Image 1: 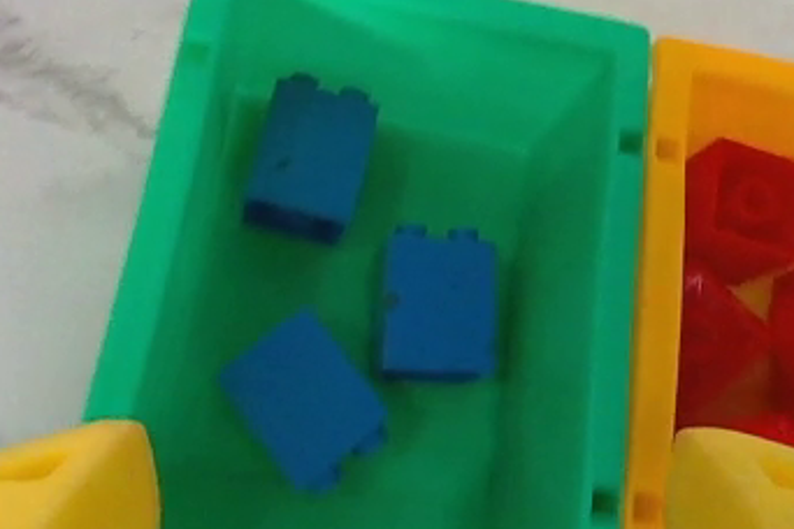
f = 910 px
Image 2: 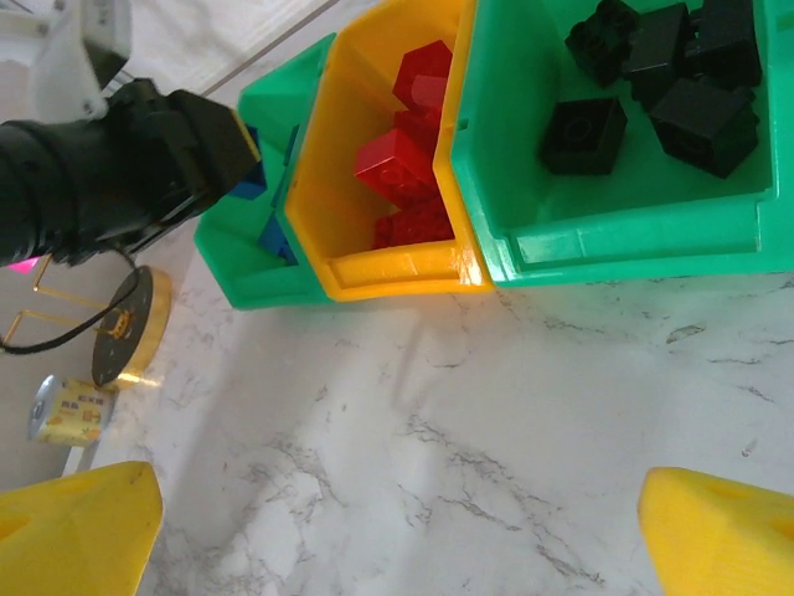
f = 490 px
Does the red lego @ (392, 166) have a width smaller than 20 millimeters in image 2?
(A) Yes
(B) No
(B)
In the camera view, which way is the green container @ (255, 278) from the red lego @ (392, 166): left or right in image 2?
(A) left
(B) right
(A)
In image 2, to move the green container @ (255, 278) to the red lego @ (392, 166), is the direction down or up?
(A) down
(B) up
(B)
